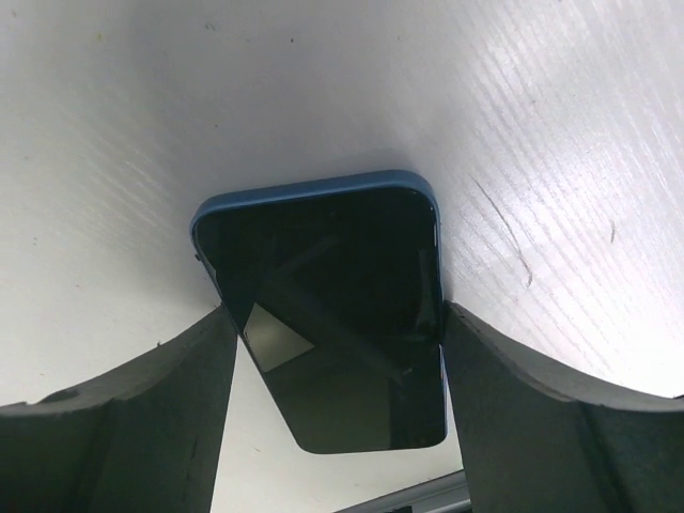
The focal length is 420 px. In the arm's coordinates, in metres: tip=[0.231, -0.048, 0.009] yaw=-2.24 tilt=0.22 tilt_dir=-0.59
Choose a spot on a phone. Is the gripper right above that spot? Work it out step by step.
Phone: pixel (322, 266)
Spot straight below the gripper: (339, 311)
Gap right in the picture ≈ -0.005 m
Gap up in the picture ≈ 0.027 m
Picture right, in the arm's axes = (cos(yaw), sin(yaw)) = (cos(-2.24), sin(-2.24)) = (-0.620, -0.784)
Picture up, in the arm's axes = (-sin(yaw), cos(yaw)) = (0.784, -0.620)
Move = gap right * picture right + gap up * picture up = -0.005 * (-0.620, -0.784) + 0.027 * (0.784, -0.620) = (0.024, -0.013) m
New position = tip + move = (0.231, -0.048) + (0.024, -0.013) = (0.255, -0.061) m
Distance to move = sqrt(0.024^2 + (-0.013)^2) = 0.027 m
Lined up (within 0.02 m)? 0.027 >= 0.02, so no
